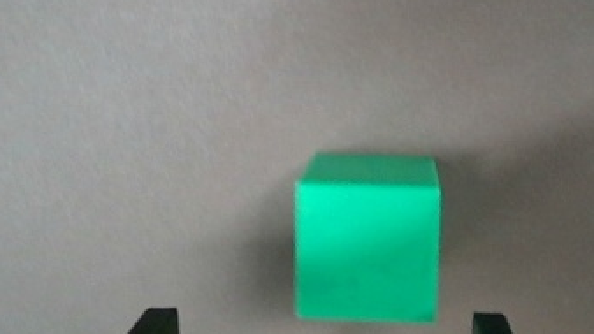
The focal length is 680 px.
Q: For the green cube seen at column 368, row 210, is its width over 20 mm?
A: yep
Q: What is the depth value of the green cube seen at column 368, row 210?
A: 16.7 cm
